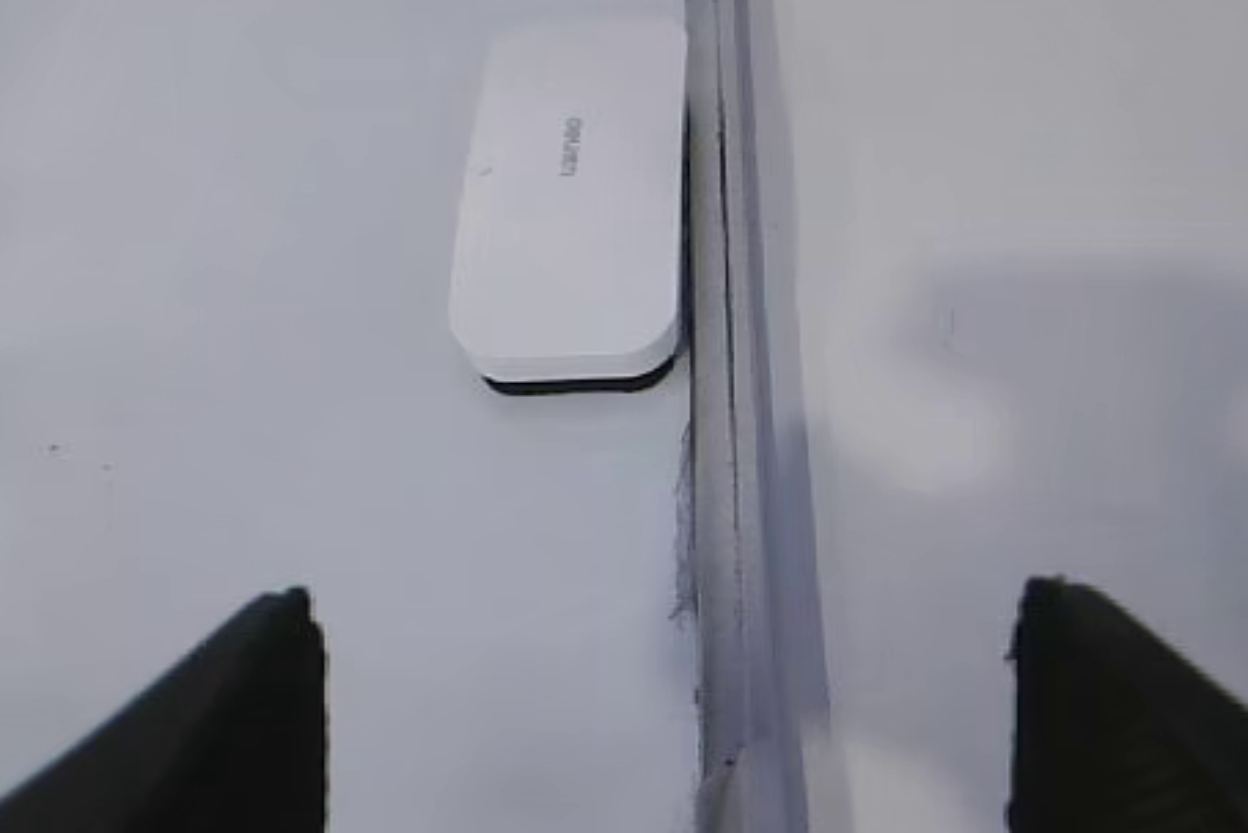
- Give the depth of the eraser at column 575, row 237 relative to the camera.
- ~14.5 in.
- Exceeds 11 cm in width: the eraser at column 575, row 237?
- No.
